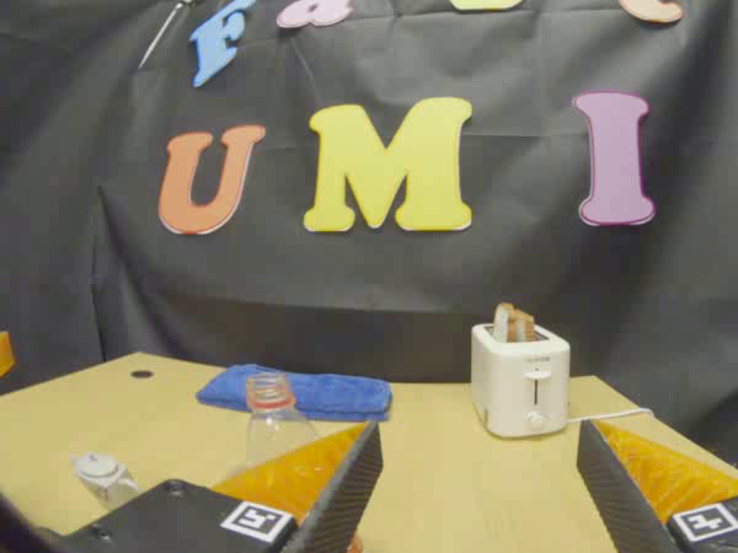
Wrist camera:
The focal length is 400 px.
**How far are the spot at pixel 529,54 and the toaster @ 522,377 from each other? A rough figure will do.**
Approx. 73 cm

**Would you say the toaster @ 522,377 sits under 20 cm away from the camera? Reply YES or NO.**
NO

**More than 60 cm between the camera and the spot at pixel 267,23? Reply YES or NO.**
YES

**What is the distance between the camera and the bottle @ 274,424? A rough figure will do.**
Approx. 22 cm

